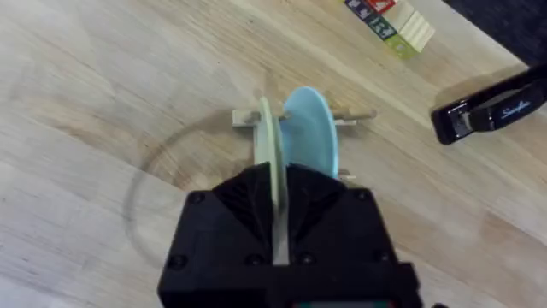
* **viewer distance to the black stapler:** 11.8in
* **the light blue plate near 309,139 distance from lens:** 9.3in
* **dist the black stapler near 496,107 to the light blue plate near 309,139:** 7.8in
